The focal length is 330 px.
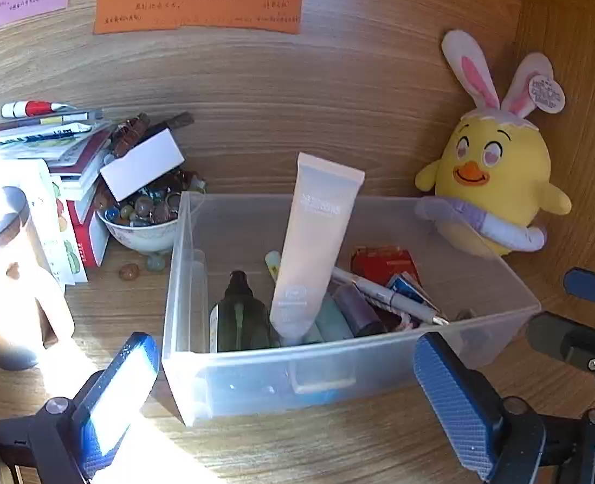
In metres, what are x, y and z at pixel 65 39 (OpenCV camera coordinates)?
(-0.229, -0.203, 0.225)

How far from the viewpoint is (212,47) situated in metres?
0.284

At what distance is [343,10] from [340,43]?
0.039 meters

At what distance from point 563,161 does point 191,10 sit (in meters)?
0.458

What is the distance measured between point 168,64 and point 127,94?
0.052 m

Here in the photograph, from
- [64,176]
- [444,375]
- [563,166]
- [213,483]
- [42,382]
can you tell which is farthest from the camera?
[563,166]

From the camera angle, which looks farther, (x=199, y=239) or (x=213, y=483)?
(x=199, y=239)

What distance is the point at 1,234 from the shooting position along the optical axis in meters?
0.134

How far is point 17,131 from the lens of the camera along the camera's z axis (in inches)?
7.59

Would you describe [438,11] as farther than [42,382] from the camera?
Yes

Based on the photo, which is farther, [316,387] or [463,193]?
[463,193]

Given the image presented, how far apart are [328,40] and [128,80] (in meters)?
0.212

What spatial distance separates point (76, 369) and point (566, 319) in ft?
0.979

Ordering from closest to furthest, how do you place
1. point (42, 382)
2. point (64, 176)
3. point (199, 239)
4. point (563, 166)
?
1. point (42, 382)
2. point (64, 176)
3. point (199, 239)
4. point (563, 166)

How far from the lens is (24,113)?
23.5 cm

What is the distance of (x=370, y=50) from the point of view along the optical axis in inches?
12.82

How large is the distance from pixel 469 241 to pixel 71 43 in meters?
0.435

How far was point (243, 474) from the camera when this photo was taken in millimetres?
160

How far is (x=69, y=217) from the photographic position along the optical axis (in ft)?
0.747

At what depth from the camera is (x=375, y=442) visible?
18.6 centimetres

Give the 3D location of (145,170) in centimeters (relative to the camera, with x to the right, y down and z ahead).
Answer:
(-13.1, -6.2, 26.2)

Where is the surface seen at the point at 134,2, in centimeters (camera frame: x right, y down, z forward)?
(-15.4, -23.1, 23.1)

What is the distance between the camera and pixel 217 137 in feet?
1.114
